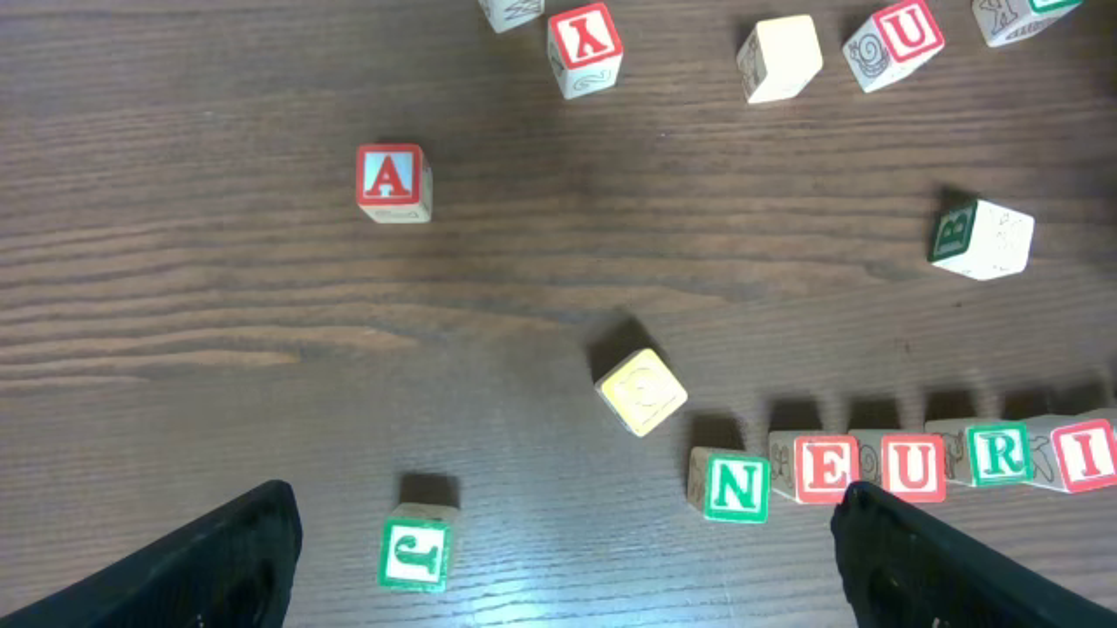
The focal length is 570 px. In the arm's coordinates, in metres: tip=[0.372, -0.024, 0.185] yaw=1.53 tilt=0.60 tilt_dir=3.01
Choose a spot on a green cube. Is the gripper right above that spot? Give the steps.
Green cube: at (726, 482)
Going straight down, the gripper lands at: (536, 436)
Error right in the picture ≈ 0.086 m
Error up in the picture ≈ -0.018 m
Picture right, in the arm's axes = (cos(yaw), sin(yaw)) = (cos(1.53), sin(1.53)) = (0.041, 0.999)
Picture up, in the arm's axes = (-sin(yaw), cos(yaw)) = (-0.999, 0.041)
Move = error right × picture right + error up × picture up = 0.086 × (0.041, 0.999) + (-0.018) × (-0.999, 0.041) = (0.022, 0.085) m
New position = tip + move = (0.372, -0.024) + (0.022, 0.085) = (0.394, 0.061) m
Distance to move = √(0.022² + 0.085²) = 0.088 m
Lined up (within 0.02 m)? 0.088 ≥ 0.02, so no
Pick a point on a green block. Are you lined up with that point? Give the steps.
Green block: at (999, 447)
Going straight down, the gripper lands at: (536, 436)
Error right in the picture ≈ 0.212 m
Error up in the picture ≈ -0.001 m
Picture right, in the arm's axes = (cos(yaw), sin(yaw)) = (cos(1.53), sin(1.53)) = (0.041, 0.999)
Picture up, in the arm's axes = (-sin(yaw), cos(yaw)) = (-0.999, 0.041)
Move = error right × picture right + error up × picture up = 0.212 × (0.041, 0.999) + (-0.001) × (-0.999, 0.041) = (0.010, 0.212) m
New position = tip + move = (0.372, -0.024) + (0.010, 0.212) = (0.382, 0.188) m
Distance to move = √(0.010² + 0.212²) = 0.212 m
Lined up (within 0.02 m)? 0.212 ≥ 0.02, so no
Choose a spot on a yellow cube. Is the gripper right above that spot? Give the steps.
Yellow cube: at (641, 391)
Going straight down, the gripper lands at: (536, 436)
Error right in the picture ≈ 0.047 m
Error up in the picture ≈ 0.023 m
Picture right, in the arm's axes = (cos(yaw), sin(yaw)) = (cos(1.53), sin(1.53)) = (0.041, 0.999)
Picture up, in the arm's axes = (-sin(yaw), cos(yaw)) = (-0.999, 0.041)
Move = error right × picture right + error up × picture up = 0.047 × (0.041, 0.999) + 0.023 × (-0.999, 0.041) = (-0.021, 0.048) m
New position = tip + move = (0.372, -0.024) + (-0.021, 0.048) = (0.351, 0.024) m
Distance to move = √((-0.021)² + 0.048²) = 0.052 m
Lined up (within 0.02 m)? 0.052 ≥ 0.02, so no
